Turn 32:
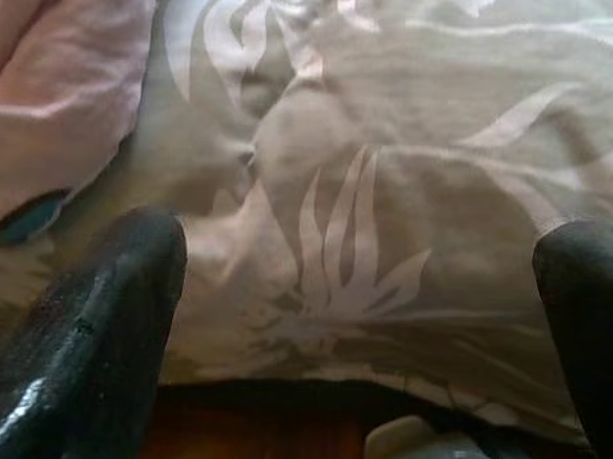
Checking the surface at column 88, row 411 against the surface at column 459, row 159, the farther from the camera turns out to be the surface at column 459, row 159.
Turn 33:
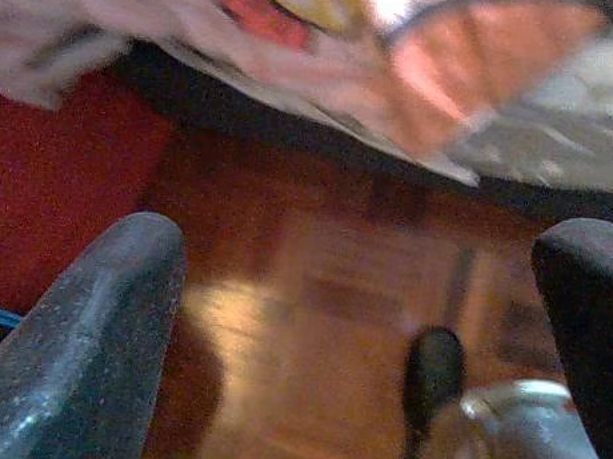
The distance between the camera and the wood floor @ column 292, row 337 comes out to 67.8 cm.
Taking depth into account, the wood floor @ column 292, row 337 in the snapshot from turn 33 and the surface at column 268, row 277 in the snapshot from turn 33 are 8.1 cm apart.
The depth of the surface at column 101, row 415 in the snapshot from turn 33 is 6.4 cm.
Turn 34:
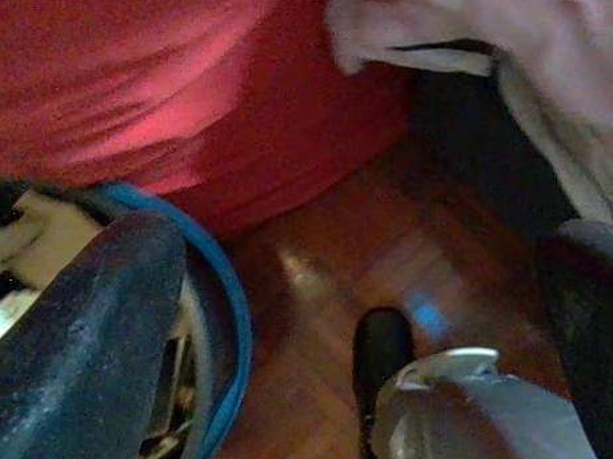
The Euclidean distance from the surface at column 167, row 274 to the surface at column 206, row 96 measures 28.6 cm.
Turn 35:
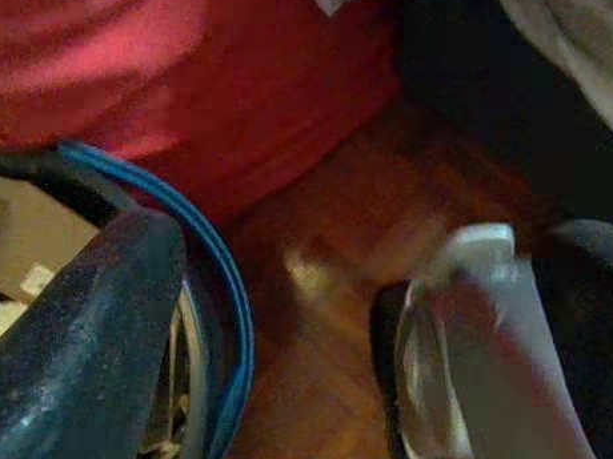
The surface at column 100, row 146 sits 35.6 cm from the camera.
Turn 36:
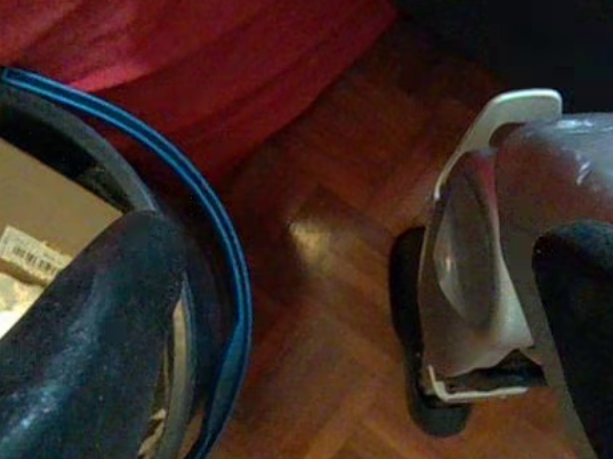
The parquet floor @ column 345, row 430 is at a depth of 54.8 cm.
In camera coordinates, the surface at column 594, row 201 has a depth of 14.9 cm.
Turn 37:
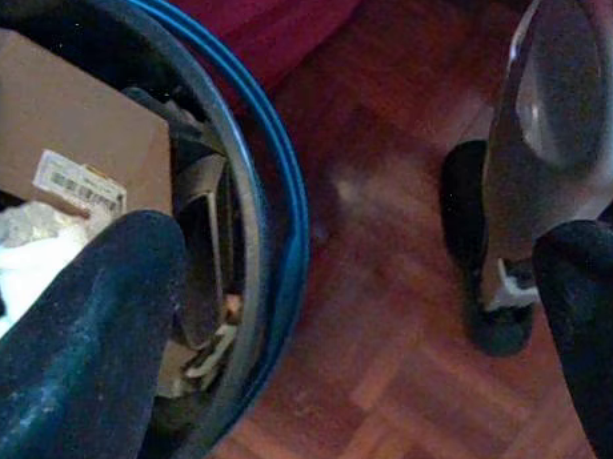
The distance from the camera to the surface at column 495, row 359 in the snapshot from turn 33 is 66.9 cm.
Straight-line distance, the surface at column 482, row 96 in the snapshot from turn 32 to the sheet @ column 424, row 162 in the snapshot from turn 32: 4.2 cm.
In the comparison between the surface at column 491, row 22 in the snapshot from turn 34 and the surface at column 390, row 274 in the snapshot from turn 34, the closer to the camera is the surface at column 491, row 22 in the snapshot from turn 34.
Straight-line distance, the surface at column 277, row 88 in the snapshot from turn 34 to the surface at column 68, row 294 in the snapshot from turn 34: 35.8 cm.
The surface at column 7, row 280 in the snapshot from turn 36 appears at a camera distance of 42.1 cm.
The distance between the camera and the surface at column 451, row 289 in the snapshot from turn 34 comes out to 65.9 cm.
